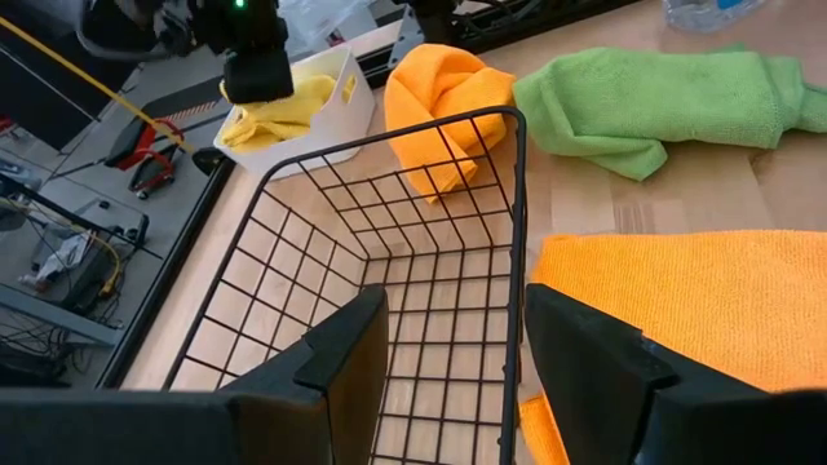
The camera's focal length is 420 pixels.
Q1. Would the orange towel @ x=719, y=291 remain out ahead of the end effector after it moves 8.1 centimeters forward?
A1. yes

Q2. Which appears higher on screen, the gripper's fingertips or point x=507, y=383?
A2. the gripper's fingertips

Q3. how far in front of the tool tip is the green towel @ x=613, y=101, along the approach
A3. 24.2 centimeters

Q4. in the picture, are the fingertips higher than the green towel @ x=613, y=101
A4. no

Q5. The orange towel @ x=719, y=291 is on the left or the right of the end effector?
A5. right

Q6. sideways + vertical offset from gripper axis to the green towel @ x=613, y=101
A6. right 14.1 centimeters, up 4.4 centimeters

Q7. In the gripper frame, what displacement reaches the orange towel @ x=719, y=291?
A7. right 16.4 centimeters, down 5.6 centimeters, forward 11.8 centimeters

